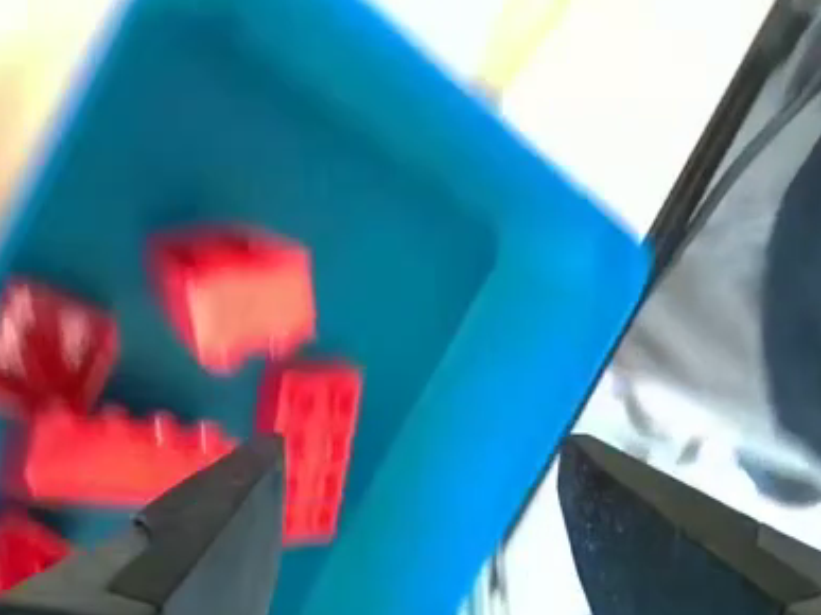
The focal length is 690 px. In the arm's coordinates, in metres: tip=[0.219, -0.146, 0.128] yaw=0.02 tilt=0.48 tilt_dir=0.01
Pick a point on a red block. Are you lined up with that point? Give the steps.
Red block: pixel (43, 355)
Spot straight below the gripper: (259, 323)
Error right in the picture ~ -0.052 m
Error up in the picture ~ -0.014 m
Picture right, in the arm's axes = (cos(yaw), sin(yaw)) = (cos(0.02), sin(0.02)) = (1.000, 0.020)
Picture up, in the arm's axes = (-sin(yaw), cos(yaw)) = (-0.020, 1.000)
Move = error right * picture right + error up * picture up = -0.052 * (1.000, 0.020) + (-0.014) * (-0.020, 1.000) = (-0.052, -0.015) m
New position = tip + move = (0.219, -0.146) + (-0.052, -0.015) = (0.167, -0.161) m
Distance to move = sqrt((-0.052)**2 + (-0.015)**2) = 0.054 m
Lined up (within 0.02 m)? 0.054 >= 0.02, so no
